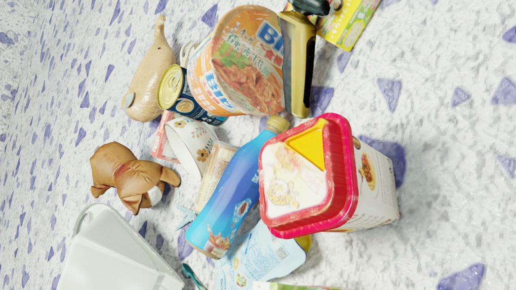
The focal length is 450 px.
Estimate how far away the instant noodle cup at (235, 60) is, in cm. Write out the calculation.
Endpoints: (239, 5), (239, 115)
Real size ≈ 15.9 cm
Size in the image = 115 - 5 = 110 px
Depth = focal length · real size / size in the image = 450 · 15.9 / 110 = 65.0 cm
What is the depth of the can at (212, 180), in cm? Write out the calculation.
Endpoints: (231, 144), (193, 210)
Real size ≈ 11.7 cm
Size in the image = √((231 - 193)² + (210 - 144)²) = 76 px
Depth = focal length · real size / size in the image = 450 · 11.7 / 76 = 69.3 cm
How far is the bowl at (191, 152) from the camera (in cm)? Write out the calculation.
Endpoints: (164, 126), (212, 147)
Real size ≈ 8.7 cm
Size in the image = √((212 - 164)² + (147 - 126)²) = 52 px
Depth = focal length · real size / size in the image = 450 · 8.7 / 52 = 75.3 cm
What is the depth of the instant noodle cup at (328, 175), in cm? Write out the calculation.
Endpoints: (258, 175), (394, 175)
Real size ≈ 14.5 cm
Size in the image = 394 - 258 = 136 px
Depth = focal length · real size / size in the image = 450 · 14.5 / 136 = 48.0 cm
